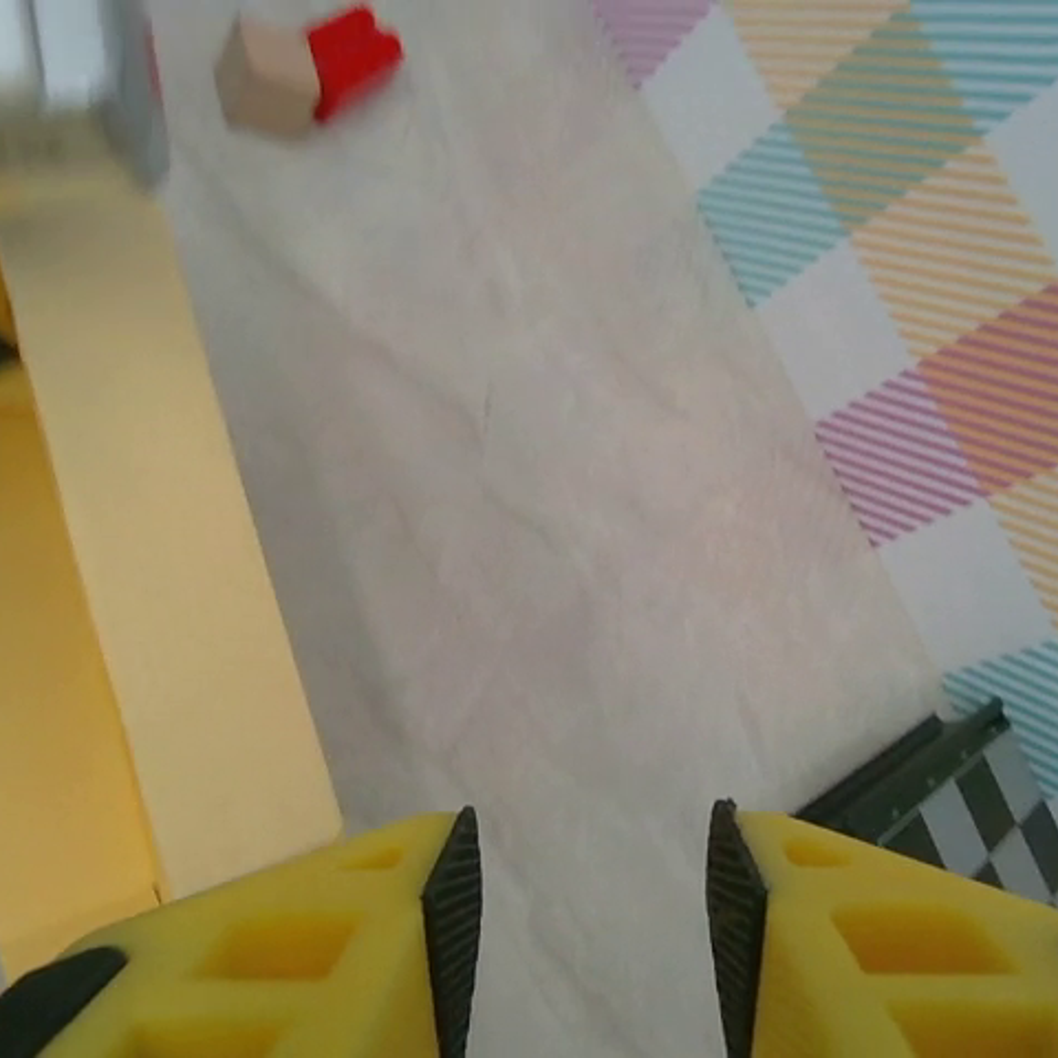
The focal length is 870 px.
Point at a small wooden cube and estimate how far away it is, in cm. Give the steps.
Position in the image: (267, 78)
Edges: (219, 65), (317, 92)
Span in the image = sqrt((317 - 219)^2 + (92 - 65)^2) = 102 px
Physical span: about 4.1 cm
Distance from the camera = focal length * physical span / span in the image = 870 * 4.1 / 102 = 35.0 cm
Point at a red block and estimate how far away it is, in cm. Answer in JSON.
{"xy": [355, 54], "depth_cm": 38.9}
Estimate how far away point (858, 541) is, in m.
0.540
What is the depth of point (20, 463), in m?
0.252
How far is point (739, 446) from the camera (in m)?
0.497
